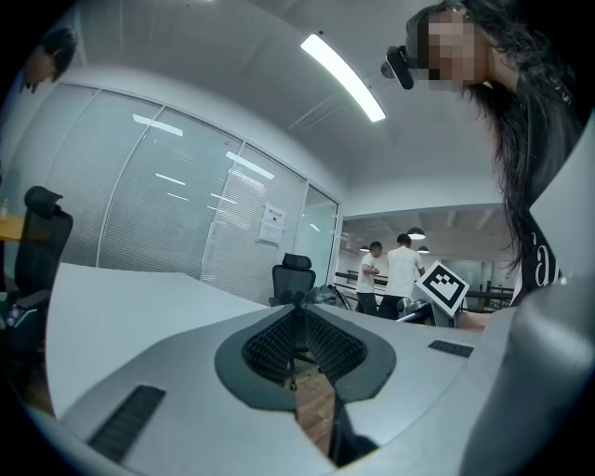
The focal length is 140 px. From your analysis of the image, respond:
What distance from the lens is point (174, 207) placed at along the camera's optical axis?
105.5 cm

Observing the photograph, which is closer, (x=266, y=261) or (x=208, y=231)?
(x=208, y=231)

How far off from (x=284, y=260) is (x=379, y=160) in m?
2.704

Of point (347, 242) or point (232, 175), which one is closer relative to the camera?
point (232, 175)

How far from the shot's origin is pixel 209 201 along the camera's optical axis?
1278 mm

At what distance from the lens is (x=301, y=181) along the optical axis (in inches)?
81.67

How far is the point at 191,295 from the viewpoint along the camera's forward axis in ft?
2.213

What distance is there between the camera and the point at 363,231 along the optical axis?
10.990ft

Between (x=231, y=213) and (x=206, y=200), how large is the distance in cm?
29.5

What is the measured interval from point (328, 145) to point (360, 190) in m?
1.105

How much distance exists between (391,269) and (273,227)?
1.534m

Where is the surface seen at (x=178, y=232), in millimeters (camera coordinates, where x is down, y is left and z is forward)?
(-44, 1124, 1092)

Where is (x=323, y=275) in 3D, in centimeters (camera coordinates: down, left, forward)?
(68.4, -44.5, 243.9)

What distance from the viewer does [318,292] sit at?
0.675 feet

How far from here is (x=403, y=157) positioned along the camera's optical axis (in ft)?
6.619

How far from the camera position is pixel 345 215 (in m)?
2.729

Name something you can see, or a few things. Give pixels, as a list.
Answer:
- tabletop (122, 307)

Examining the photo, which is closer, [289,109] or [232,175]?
[232,175]
